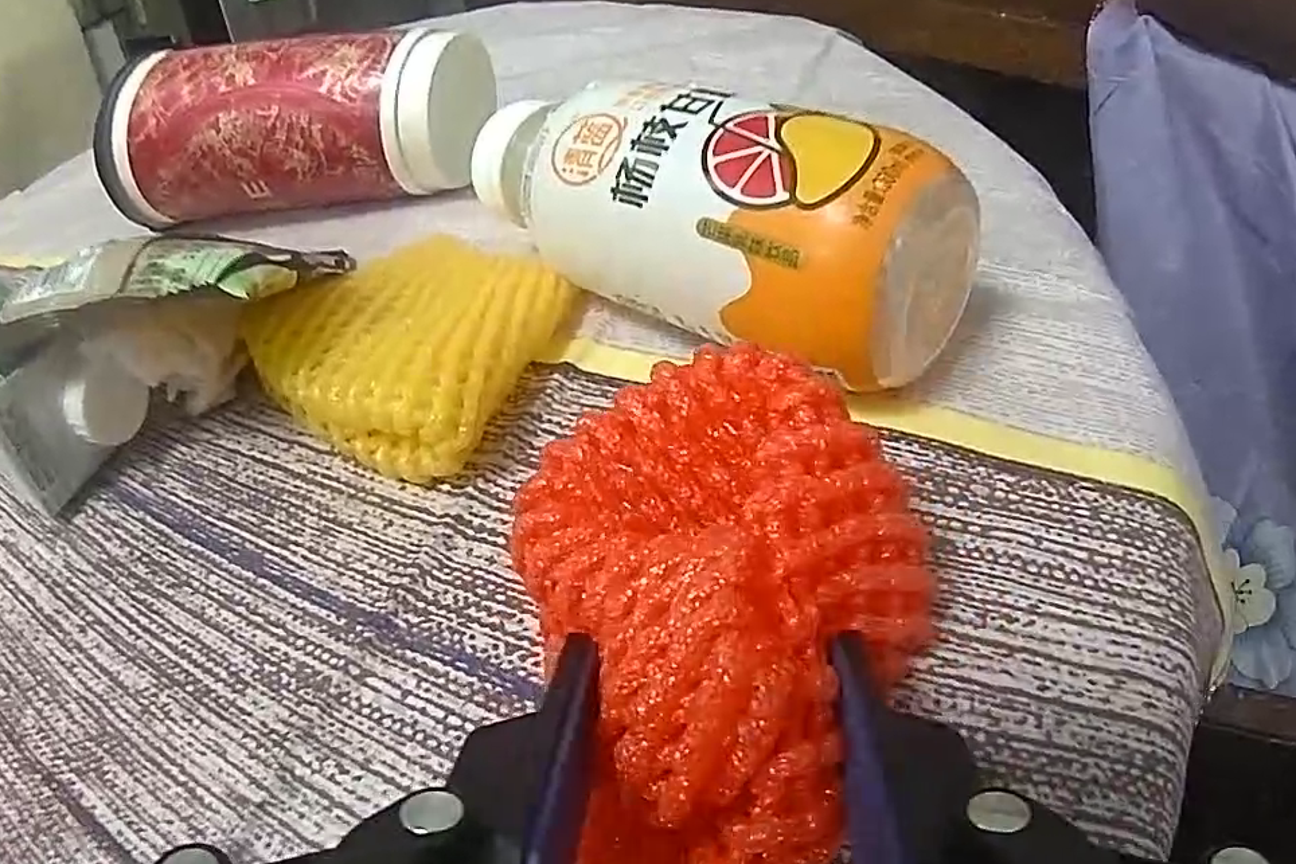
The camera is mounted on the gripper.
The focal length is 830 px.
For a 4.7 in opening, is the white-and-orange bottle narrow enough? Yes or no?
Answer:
Yes.
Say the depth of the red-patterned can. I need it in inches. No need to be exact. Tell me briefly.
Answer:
Approximately 10 in.
